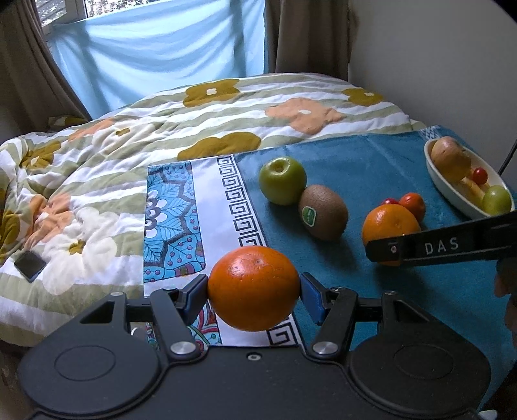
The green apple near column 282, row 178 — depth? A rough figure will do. 0.25 metres.
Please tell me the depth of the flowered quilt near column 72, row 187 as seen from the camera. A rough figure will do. 0.66 metres.
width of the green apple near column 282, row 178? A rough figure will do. 0.05 metres.
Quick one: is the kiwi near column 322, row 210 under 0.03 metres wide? Nope.
